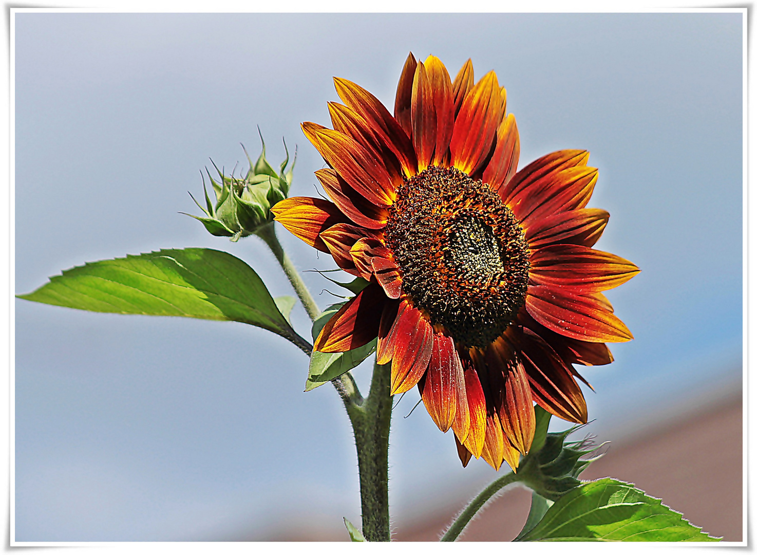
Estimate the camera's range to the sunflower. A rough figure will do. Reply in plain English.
It's 11 in away.

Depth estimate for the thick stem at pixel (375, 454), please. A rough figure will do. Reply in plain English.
Depth: 11 in.

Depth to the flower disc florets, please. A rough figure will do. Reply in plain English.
11 in from the camera.

